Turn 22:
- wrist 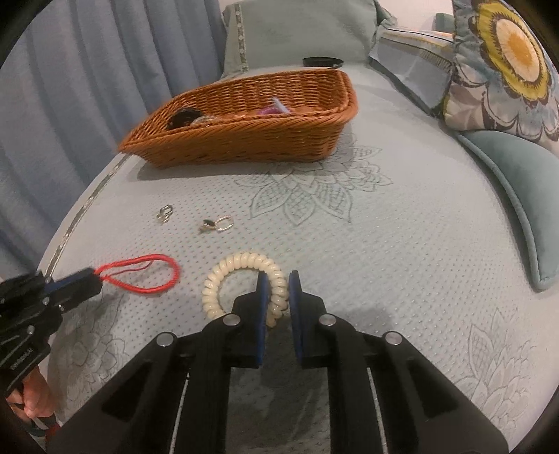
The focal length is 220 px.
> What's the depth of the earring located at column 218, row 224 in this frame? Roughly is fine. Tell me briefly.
Roughly 17 cm from the viewpoint.
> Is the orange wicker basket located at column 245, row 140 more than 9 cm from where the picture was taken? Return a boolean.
True
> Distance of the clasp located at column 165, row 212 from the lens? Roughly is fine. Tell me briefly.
Estimated at 20 cm.
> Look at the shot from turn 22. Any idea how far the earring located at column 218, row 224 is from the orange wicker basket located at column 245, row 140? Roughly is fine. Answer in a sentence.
My estimate is 8 cm.
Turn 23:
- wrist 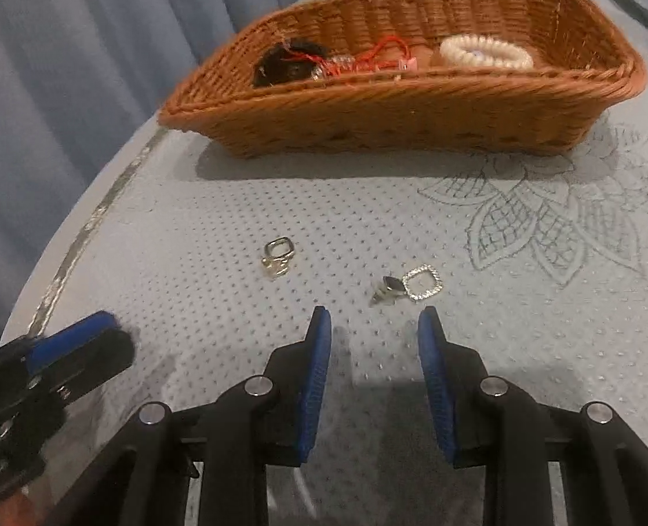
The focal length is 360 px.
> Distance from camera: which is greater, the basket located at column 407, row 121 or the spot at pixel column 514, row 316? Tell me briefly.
Looks like the basket located at column 407, row 121.
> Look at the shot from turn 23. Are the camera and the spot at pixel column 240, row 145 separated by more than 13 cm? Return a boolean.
True
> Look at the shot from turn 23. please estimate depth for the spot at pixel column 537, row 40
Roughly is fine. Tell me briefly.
Close to 21 cm.
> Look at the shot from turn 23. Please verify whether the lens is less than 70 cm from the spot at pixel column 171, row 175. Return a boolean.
True
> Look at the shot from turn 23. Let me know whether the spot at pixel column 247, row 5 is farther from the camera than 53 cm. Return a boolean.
True
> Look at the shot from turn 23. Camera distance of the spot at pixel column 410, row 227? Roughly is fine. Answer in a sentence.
I'd say 16 cm.
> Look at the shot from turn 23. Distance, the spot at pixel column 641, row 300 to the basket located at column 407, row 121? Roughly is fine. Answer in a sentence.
They're about 14 cm apart.
